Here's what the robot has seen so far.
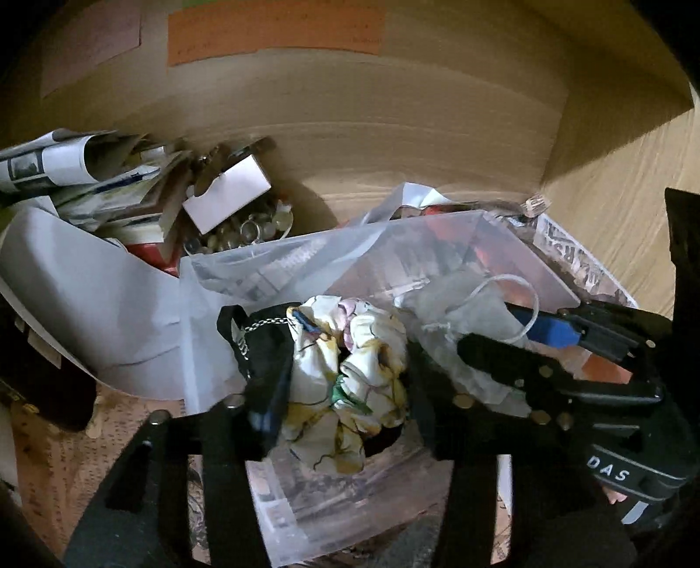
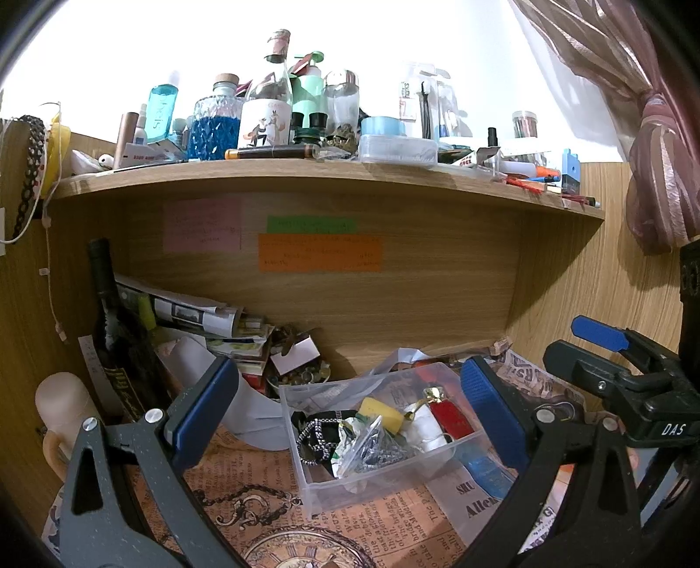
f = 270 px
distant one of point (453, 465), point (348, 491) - point (453, 465)
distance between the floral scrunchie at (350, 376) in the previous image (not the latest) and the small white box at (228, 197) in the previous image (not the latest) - 170 mm
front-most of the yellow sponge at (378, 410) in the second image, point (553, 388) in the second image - the yellow sponge at (378, 410) in the second image
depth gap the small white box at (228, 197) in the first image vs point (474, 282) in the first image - 40 mm
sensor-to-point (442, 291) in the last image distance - 496 mm
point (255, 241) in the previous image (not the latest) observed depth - 214 mm
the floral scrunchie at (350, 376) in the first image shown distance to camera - 103 mm
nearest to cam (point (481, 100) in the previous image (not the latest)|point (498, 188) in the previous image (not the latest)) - point (481, 100) in the previous image (not the latest)
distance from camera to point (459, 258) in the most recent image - 484 mm
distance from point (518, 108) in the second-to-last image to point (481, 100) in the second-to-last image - 69 mm
